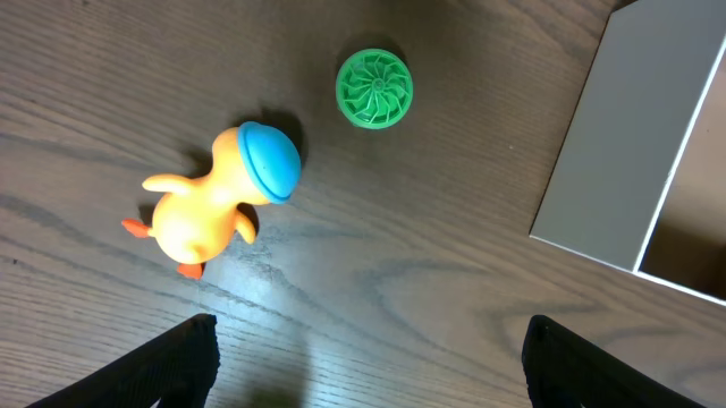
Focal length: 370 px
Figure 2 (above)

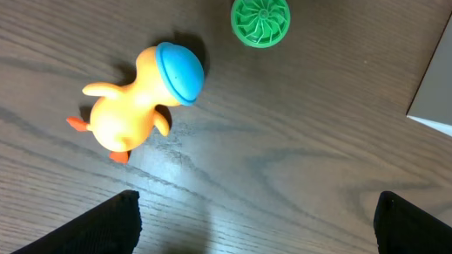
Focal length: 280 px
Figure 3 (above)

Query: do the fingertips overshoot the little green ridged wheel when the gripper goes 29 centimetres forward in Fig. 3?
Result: Yep.
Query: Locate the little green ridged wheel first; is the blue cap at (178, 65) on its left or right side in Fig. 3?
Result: Left.
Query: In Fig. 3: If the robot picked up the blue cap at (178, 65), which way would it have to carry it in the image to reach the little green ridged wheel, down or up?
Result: Up.
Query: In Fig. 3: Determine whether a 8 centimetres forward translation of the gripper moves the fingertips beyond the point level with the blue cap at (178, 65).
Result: Nope.
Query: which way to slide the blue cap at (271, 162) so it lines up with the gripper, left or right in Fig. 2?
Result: Right.
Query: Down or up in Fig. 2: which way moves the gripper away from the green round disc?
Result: Down.
